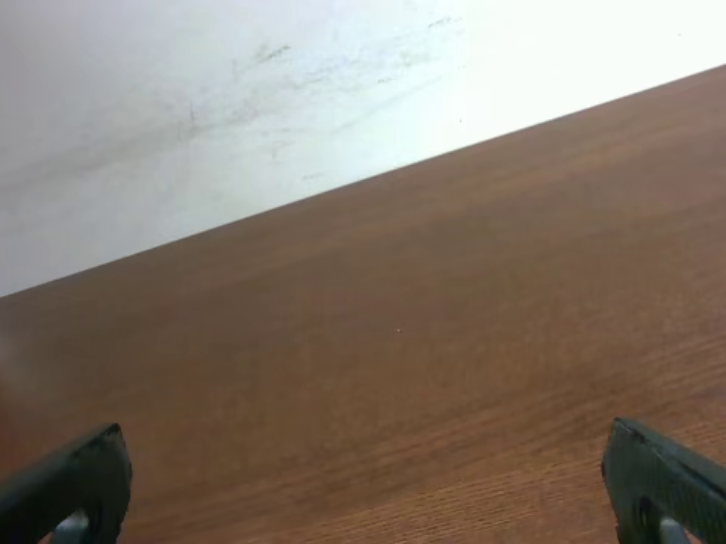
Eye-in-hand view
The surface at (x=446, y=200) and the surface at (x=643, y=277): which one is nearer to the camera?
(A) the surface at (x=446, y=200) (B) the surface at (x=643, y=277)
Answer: (B) the surface at (x=643, y=277)
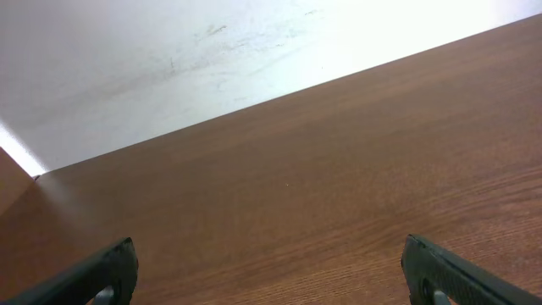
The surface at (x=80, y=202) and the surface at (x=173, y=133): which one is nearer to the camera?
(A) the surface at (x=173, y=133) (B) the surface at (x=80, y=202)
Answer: (B) the surface at (x=80, y=202)
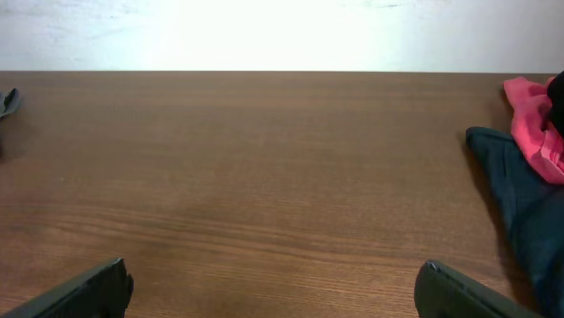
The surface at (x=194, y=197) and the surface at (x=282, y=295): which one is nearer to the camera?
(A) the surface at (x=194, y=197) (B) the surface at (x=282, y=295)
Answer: (B) the surface at (x=282, y=295)
